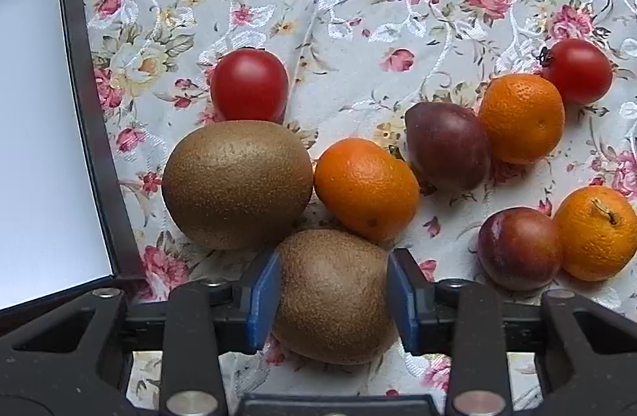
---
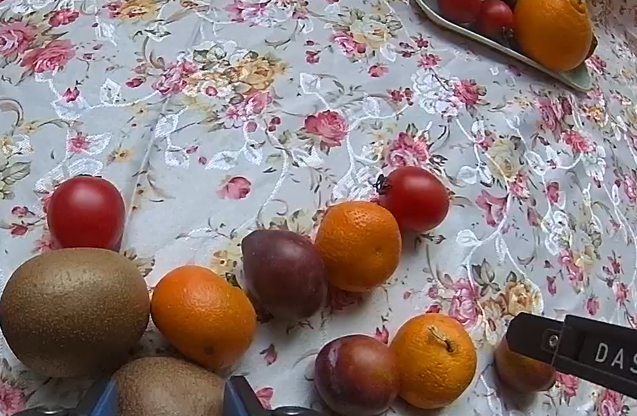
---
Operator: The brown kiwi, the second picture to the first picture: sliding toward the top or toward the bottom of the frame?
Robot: Toward the top.
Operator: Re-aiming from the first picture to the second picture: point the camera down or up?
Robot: Up.
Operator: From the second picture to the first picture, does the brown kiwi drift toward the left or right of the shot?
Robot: Right.
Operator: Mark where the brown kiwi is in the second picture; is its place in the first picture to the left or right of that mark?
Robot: Right.
